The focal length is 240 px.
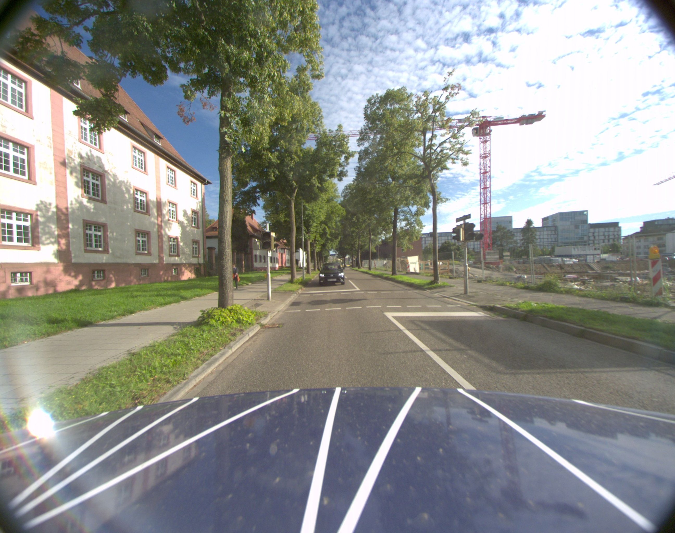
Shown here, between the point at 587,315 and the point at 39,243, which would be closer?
the point at 587,315

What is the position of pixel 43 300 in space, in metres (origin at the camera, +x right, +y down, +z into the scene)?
(-12.48, 1.34, 10.02)

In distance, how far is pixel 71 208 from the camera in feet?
44.8

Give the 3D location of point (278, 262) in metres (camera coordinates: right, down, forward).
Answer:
(-17.21, -1.98, 67.57)

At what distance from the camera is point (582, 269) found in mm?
66589

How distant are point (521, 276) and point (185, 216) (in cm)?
5029

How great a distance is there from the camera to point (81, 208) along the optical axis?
1424 centimetres

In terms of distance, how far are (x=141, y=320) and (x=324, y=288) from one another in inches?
404

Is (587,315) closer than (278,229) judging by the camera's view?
Yes

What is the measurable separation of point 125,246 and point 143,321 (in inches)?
574

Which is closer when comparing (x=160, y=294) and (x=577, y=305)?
(x=577, y=305)

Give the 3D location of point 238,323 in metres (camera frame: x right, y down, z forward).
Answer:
(-2.40, 1.31, 5.69)

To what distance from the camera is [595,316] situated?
19.9ft

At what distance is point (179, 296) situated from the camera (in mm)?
10767

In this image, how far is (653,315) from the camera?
6018 millimetres

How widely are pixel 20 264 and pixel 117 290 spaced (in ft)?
12.1

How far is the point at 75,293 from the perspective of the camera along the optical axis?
12.1 meters

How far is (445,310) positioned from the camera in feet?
26.8

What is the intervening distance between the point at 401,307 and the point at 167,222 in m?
22.9

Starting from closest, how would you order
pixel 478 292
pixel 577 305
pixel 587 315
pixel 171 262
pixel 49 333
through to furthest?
pixel 49 333
pixel 587 315
pixel 577 305
pixel 478 292
pixel 171 262

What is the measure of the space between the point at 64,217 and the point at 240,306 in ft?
42.5

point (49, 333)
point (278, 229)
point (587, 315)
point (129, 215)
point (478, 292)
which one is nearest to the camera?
point (49, 333)

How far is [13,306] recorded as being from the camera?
7.92 meters
